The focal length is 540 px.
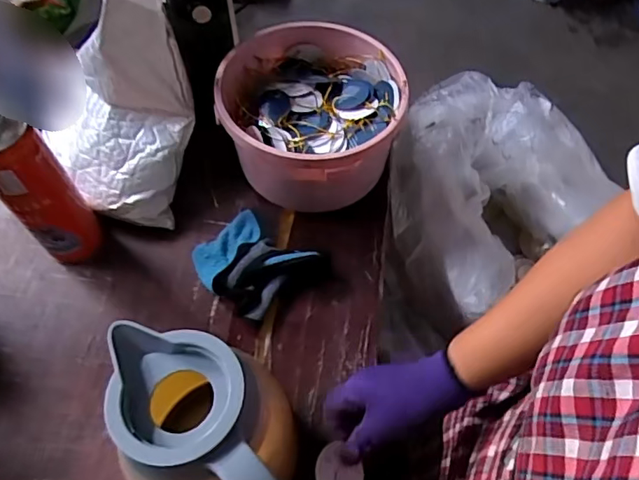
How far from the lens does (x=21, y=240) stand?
0.687 meters

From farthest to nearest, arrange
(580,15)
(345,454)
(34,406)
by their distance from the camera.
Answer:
1. (580,15)
2. (34,406)
3. (345,454)

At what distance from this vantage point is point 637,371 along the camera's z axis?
24.1 centimetres

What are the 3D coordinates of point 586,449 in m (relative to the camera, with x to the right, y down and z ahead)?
(0.133, 0.104, 0.256)

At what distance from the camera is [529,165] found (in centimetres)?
81.5

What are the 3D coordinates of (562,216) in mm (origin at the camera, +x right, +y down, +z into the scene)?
(390, -38, 827)

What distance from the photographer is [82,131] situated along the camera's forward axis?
2.210ft

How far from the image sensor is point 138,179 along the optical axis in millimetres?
664

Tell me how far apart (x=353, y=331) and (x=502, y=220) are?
0.529m

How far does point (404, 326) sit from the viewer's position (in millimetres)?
840

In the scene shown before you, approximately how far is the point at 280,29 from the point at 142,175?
0.833 ft

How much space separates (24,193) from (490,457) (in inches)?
19.72

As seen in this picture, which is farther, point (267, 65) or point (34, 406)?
point (267, 65)

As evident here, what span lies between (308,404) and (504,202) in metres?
0.521

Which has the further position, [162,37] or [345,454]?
[162,37]

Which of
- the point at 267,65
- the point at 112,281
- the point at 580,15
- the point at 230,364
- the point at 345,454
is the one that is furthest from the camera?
the point at 580,15

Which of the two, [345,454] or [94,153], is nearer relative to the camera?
[345,454]

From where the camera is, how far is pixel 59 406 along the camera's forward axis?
58.5 cm

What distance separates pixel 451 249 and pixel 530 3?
1585 millimetres

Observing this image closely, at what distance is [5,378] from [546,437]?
55.9 cm

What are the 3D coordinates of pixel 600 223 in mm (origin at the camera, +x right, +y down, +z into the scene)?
(212, -13, 386)

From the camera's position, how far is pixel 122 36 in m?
0.586

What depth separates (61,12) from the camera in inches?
63.14
